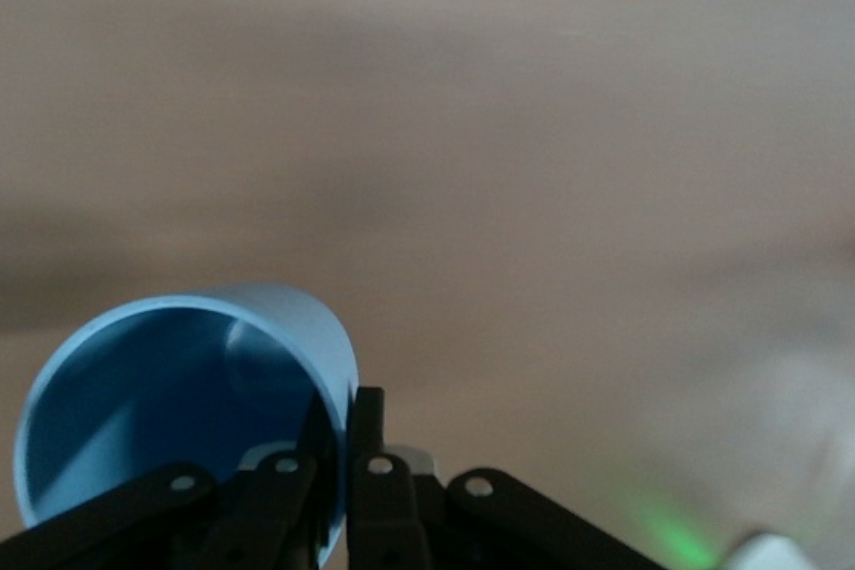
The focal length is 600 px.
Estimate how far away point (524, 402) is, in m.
0.522
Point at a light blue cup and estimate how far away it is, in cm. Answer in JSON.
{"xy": [201, 377], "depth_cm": 20.6}
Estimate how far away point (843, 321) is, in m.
0.777
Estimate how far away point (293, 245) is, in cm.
36.6
